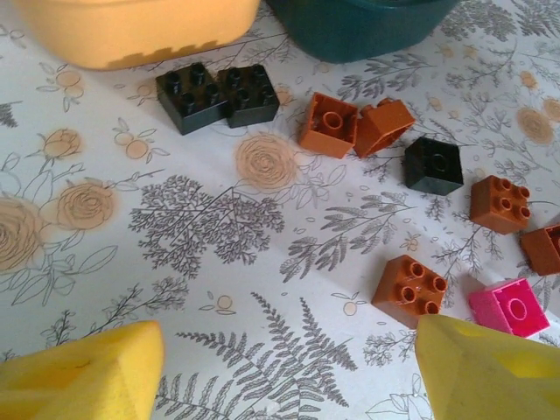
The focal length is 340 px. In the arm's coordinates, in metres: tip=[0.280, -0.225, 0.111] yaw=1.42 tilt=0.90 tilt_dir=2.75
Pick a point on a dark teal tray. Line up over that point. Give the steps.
Dark teal tray: pixel (337, 31)
Where the gripper would land: (238, 347)
Gap right in the image ≈ 0.051 m
Gap up in the image ≈ 0.194 m
Image right, in the arm's axes = (cos(yaw), sin(yaw)) = (cos(1.42), sin(1.42)) = (0.150, 0.989)
Image up, in the arm's axes = (-sin(yaw), cos(yaw)) = (-0.989, 0.150)
Move = gap right × image right + gap up × image up = 0.051 × (0.150, 0.989) + 0.194 × (-0.989, 0.150) = (-0.184, 0.080) m
Target = tip + move = (0.280, -0.225) + (-0.184, 0.080) = (0.096, -0.145) m
Distance to move = √((-0.184)² + 0.080²) = 0.201 m
Lined up before moving (within 0.02 m)? 0.201 ≥ 0.02, so no
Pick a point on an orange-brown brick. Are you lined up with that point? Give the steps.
Orange-brown brick: pixel (539, 244)
Where the gripper would land: (238, 347)
Gap right in the image ≈ 0.207 m
Gap up in the image ≈ 0.065 m
Image right, in the arm's axes = (cos(yaw), sin(yaw)) = (cos(1.42), sin(1.42)) = (0.150, 0.989)
Image up, in the arm's axes = (-sin(yaw), cos(yaw)) = (-0.989, 0.150)
Move = gap right × image right + gap up × image up = 0.207 × (0.150, 0.989) + 0.065 × (-0.989, 0.150) = (-0.033, 0.214) m
Target = tip + move = (0.280, -0.225) + (-0.033, 0.214) = (0.247, -0.011) m
Distance to move = √((-0.033)² + 0.214²) = 0.217 m
Lined up (within 0.02 m)? 0.217 ≥ 0.02, so no
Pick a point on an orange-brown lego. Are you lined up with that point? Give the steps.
Orange-brown lego: pixel (411, 290)
Where the gripper would land: (238, 347)
Gap right in the image ≈ 0.092 m
Gap up in the image ≈ 0.028 m
Image right, in the arm's axes = (cos(yaw), sin(yaw)) = (cos(1.42), sin(1.42)) = (0.150, 0.989)
Image up, in the arm's axes = (-sin(yaw), cos(yaw)) = (-0.989, 0.150)
Move = gap right × image right + gap up × image up = 0.092 × (0.150, 0.989) + 0.028 × (-0.989, 0.150) = (-0.014, 0.095) m
Target = tip + move = (0.280, -0.225) + (-0.014, 0.095) = (0.266, -0.130) m
Distance to move = √((-0.014)² + 0.095²) = 0.096 m
Lined up (within 0.02 m)? 0.096 ≥ 0.02, so no
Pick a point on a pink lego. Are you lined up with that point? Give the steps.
Pink lego: pixel (506, 306)
Where the gripper would land: (238, 347)
Gap right in the image ≈ 0.159 m
Gap up in the image ≈ 0.021 m
Image right, in the arm's axes = (cos(yaw), sin(yaw)) = (cos(1.42), sin(1.42)) = (0.150, 0.989)
Image up, in the arm's axes = (-sin(yaw), cos(yaw)) = (-0.989, 0.150)
Move = gap right × image right + gap up × image up = 0.159 × (0.150, 0.989) + 0.021 × (-0.989, 0.150) = (0.003, 0.160) m
Target = tip + move = (0.280, -0.225) + (0.003, 0.160) = (0.283, -0.065) m
Distance to move = √(0.003² + 0.160²) = 0.160 m
Lined up (within 0.02 m)? 0.160 ≥ 0.02, so no
